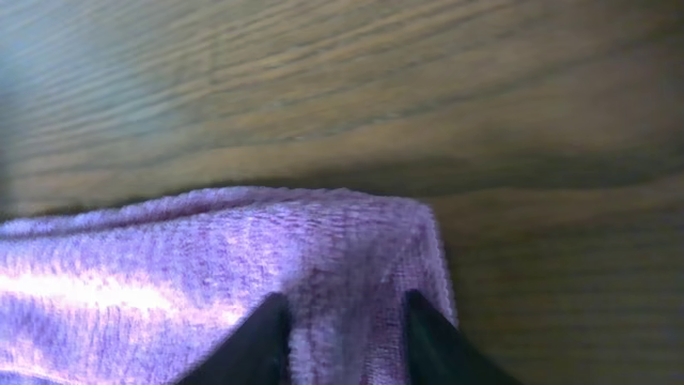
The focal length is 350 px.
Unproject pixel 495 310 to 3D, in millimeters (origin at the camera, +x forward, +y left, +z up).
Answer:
(105, -47, -36)

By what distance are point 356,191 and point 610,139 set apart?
0.08 m

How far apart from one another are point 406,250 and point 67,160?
0.21 metres

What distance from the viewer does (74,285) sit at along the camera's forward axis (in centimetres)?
16.2

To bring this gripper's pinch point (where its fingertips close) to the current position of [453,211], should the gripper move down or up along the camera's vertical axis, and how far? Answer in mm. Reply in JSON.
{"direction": "up", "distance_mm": 28}

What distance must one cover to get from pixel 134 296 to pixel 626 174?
0.18 meters

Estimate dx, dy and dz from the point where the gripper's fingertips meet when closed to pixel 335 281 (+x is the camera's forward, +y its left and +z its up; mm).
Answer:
(6, 1, 9)

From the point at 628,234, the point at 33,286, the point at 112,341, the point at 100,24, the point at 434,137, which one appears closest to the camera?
the point at 628,234

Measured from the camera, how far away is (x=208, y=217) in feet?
0.44

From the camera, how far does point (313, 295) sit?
9.9 centimetres

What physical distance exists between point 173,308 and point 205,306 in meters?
0.02

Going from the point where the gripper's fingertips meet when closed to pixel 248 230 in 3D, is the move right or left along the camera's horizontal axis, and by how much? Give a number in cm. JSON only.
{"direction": "left", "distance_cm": 3.1}

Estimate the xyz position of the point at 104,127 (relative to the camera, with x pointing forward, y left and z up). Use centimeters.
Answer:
(19.5, 13.3, 3.6)

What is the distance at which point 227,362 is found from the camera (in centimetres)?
6.2

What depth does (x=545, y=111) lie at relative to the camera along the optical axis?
0.11 metres

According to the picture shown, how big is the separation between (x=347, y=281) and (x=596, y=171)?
0.258ft

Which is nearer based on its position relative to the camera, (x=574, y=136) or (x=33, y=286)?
(x=574, y=136)

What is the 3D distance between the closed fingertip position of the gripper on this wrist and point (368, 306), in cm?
1.1

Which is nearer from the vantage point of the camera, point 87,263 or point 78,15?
point 87,263

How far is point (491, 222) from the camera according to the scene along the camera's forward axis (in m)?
0.11

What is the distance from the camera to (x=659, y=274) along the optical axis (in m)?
0.09

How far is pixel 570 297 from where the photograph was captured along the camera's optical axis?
0.320ft

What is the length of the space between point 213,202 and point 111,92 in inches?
4.47

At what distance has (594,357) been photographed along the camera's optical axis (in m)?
0.09

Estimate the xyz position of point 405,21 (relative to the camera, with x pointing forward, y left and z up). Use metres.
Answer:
(0.130, -0.025, 0.064)

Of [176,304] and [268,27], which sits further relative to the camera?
[268,27]

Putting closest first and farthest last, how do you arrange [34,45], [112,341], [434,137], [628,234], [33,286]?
[628,234]
[434,137]
[112,341]
[33,286]
[34,45]
